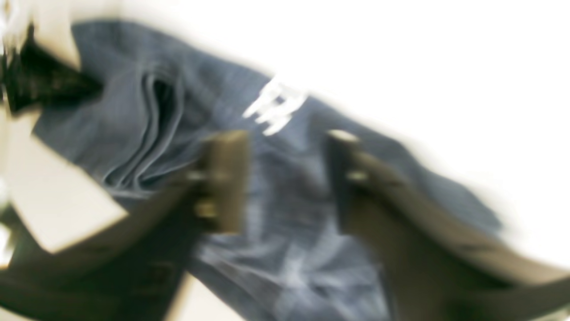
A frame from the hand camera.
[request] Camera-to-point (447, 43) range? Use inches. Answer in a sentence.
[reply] Its depth is about 8.3in.
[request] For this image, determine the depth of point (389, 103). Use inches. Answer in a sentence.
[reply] That's 8.5in.
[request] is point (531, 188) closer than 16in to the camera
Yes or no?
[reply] yes
